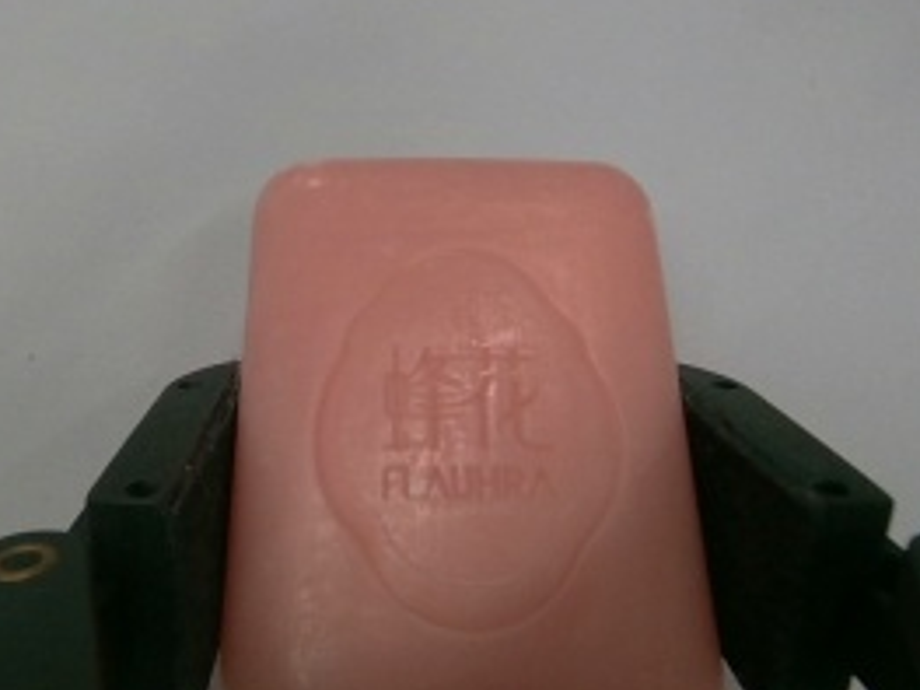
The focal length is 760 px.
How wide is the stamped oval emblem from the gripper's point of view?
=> My estimate is 31 mm.
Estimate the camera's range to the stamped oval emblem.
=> The stamped oval emblem sits about 76 mm away.
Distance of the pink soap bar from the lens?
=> Maybe 70 mm.
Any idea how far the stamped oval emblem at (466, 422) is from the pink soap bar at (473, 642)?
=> Roughly 21 mm.
